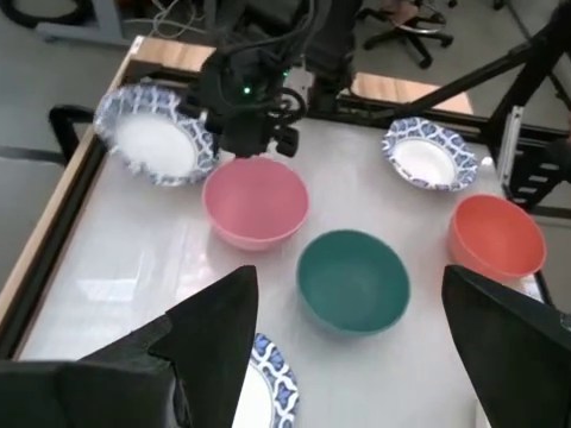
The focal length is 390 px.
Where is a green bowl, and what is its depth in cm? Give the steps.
Location: (352, 278)
Edge pixels: (297, 282), (408, 282)
Apparent size = 408 - 297 = 111 px
Actual size ~ 15.0 cm
Depth = focal length * actual size / apparent size = 390 * 15.0 / 111 = 52.7 cm
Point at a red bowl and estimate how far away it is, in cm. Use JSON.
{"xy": [497, 245], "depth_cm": 66.0}
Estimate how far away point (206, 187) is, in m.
0.541
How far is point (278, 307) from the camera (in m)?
0.537
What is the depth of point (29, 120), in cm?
166.0
